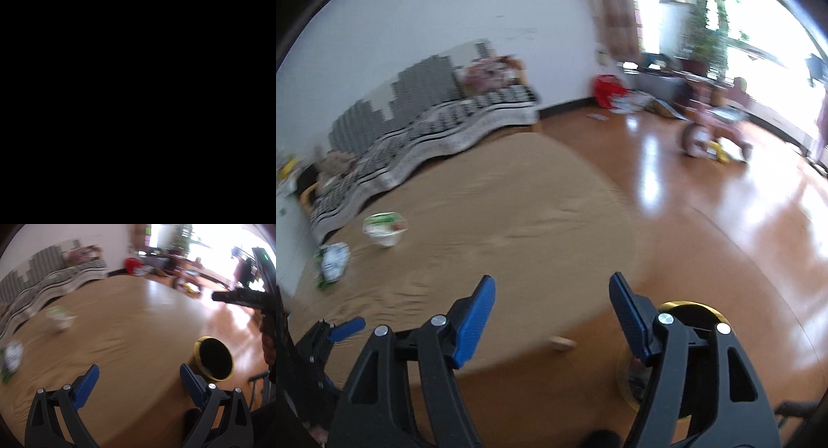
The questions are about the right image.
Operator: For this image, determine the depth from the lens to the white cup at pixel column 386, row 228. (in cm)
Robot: Depth: 31.5 cm.
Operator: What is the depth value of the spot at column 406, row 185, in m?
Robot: 0.491 m.
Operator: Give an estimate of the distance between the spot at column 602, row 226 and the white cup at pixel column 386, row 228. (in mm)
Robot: Close to 389 mm.
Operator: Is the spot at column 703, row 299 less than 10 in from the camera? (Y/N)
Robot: N
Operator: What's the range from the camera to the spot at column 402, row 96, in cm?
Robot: I'd say 100.1 cm.
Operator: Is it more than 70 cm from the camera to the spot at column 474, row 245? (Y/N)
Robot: N
